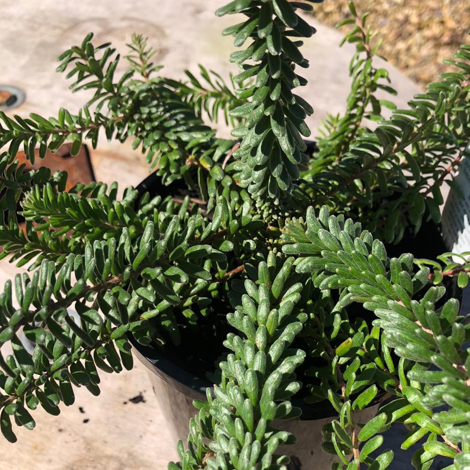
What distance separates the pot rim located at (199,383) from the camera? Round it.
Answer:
The camera is 35 cm from the pot rim located at (199,383).
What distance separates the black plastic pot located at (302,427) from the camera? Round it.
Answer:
The camera is 36 cm from the black plastic pot located at (302,427).
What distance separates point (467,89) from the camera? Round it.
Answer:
The camera is 37 cm from point (467,89).
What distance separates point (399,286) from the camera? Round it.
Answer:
The camera is 30 cm from point (399,286).
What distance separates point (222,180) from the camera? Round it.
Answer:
The camera is 39 cm from point (222,180).
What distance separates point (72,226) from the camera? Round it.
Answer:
The camera is 36 cm from point (72,226).
